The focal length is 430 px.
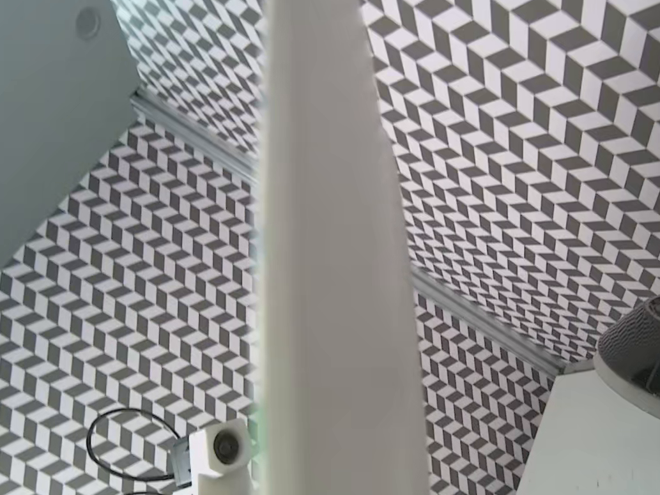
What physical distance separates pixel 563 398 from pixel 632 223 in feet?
1.233

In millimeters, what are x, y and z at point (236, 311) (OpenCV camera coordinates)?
(-158, 110, 768)

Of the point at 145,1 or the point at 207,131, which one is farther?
the point at 207,131

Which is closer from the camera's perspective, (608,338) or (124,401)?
(608,338)

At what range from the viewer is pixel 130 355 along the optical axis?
71.9cm

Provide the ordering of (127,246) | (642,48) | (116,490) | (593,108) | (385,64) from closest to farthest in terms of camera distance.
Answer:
1. (642,48)
2. (593,108)
3. (385,64)
4. (116,490)
5. (127,246)

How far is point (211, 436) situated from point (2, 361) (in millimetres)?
584

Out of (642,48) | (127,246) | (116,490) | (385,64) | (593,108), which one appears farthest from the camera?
(127,246)

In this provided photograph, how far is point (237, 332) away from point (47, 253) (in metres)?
0.318

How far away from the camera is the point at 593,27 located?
1.111 feet

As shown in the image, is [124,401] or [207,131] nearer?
[124,401]

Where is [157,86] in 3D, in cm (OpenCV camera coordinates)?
(-29.5, -25.7, 81.9)

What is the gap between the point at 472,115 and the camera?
1.559 feet

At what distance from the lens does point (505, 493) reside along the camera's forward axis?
73.8cm

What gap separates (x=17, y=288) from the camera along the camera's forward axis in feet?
2.342

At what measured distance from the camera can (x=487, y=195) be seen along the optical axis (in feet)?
1.837

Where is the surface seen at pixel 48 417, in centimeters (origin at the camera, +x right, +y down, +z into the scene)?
(-42.0, 24.3, 67.1)

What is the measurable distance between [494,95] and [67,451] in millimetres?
745

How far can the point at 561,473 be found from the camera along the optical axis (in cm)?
60.0

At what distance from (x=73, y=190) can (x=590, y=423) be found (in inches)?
35.79

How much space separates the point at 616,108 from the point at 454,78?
15.5 cm

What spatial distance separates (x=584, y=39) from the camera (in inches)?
13.73

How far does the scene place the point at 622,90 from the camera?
359mm
